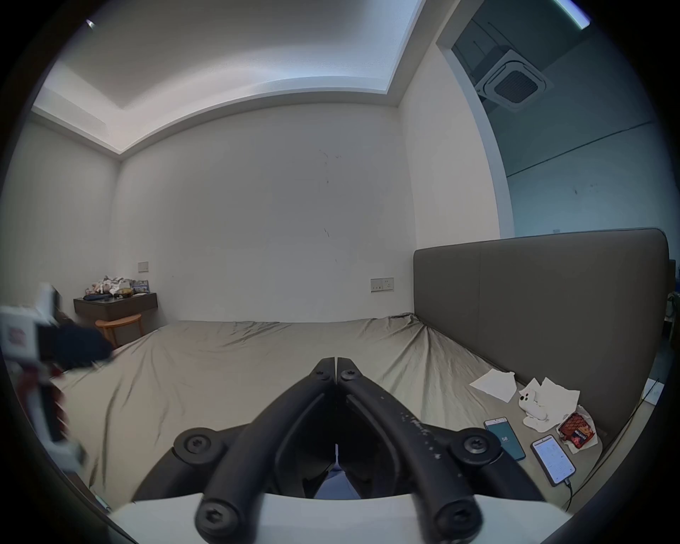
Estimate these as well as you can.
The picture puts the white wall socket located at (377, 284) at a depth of 146.4 cm.
